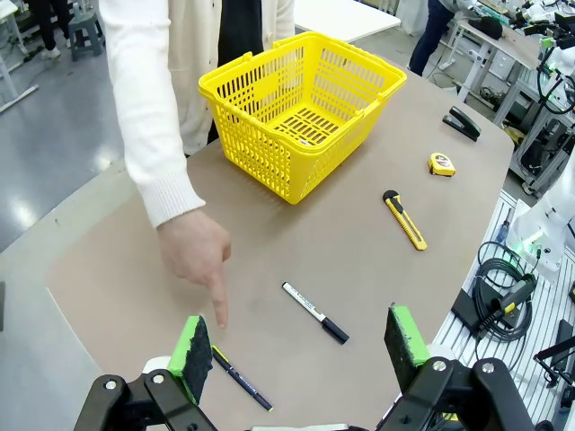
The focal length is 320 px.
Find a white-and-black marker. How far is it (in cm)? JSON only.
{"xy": [328, 325], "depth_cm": 48.7}
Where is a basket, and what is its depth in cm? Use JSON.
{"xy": [294, 107], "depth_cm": 76.4}
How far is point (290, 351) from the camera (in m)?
0.467
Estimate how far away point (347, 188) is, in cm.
65.6
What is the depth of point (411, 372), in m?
0.095
